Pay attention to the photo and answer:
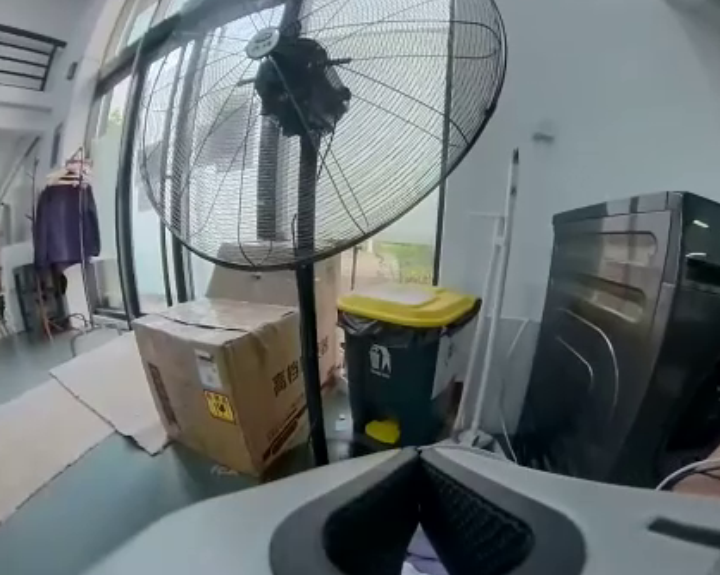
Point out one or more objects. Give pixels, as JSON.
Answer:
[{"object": "washer", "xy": [667, 338]}]

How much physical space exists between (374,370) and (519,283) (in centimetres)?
65.0

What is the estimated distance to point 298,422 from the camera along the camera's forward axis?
919 mm

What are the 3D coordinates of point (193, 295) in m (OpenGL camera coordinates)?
(-1.186, -0.029, -1.761)

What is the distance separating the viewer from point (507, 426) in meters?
0.769

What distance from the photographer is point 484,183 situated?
2.897ft

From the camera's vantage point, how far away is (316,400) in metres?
0.592

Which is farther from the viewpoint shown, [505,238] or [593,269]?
[505,238]

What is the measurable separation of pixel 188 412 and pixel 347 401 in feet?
2.081

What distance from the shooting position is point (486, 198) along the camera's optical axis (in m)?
0.888

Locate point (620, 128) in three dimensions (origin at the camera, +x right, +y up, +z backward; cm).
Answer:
(100.1, 71.1, -66.1)

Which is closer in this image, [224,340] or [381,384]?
[224,340]

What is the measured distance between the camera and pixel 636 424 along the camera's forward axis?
0.705 feet

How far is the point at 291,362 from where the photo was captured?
875 millimetres

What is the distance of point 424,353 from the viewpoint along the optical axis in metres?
0.681

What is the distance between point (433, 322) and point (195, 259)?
1.723 metres

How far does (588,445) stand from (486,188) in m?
0.887

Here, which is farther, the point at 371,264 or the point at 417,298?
the point at 371,264
